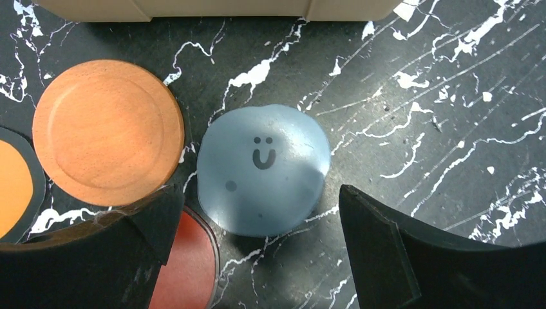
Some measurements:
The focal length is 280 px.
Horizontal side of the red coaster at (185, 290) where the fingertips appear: right
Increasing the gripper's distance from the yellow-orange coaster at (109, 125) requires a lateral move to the right.
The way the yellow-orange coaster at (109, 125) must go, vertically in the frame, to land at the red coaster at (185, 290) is down.
